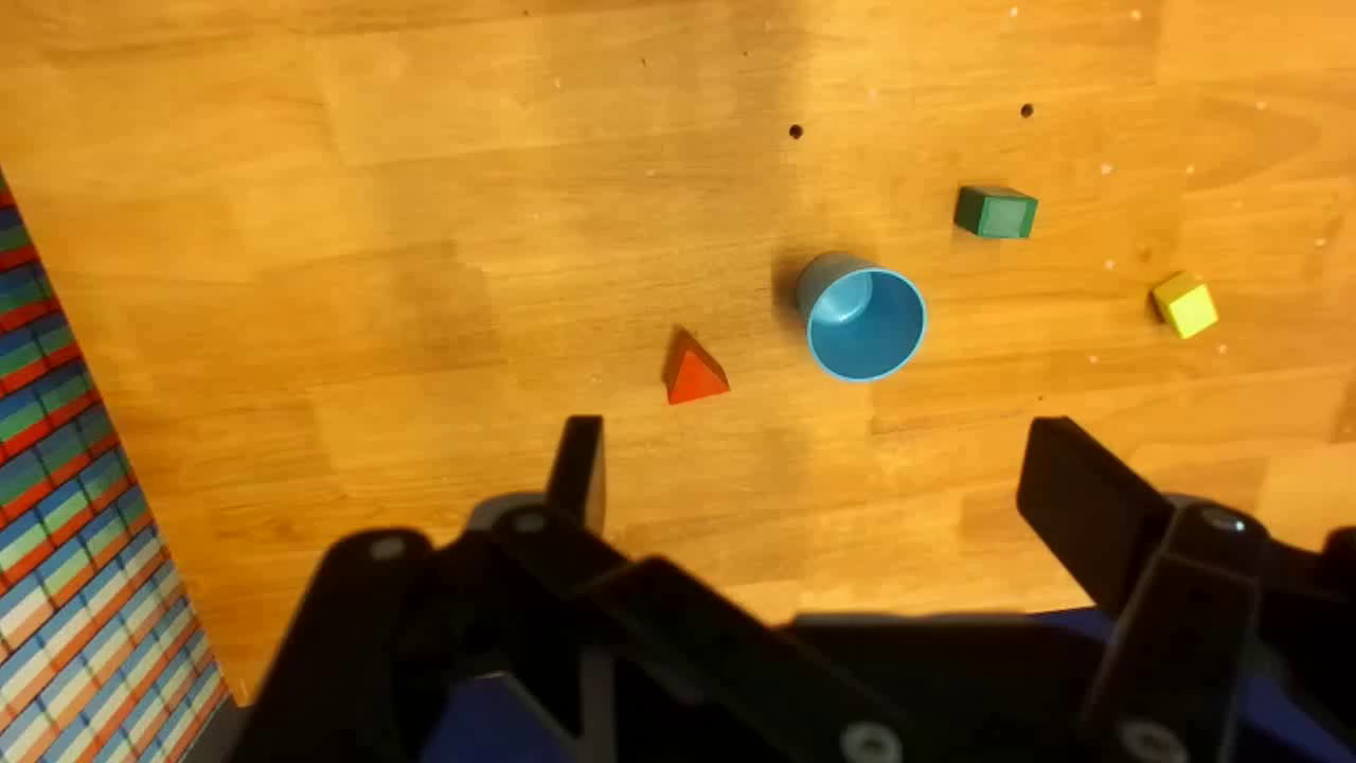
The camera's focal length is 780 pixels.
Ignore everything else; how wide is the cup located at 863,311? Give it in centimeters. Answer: 8.7 cm.
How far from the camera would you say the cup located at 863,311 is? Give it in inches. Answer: 23.0 in.
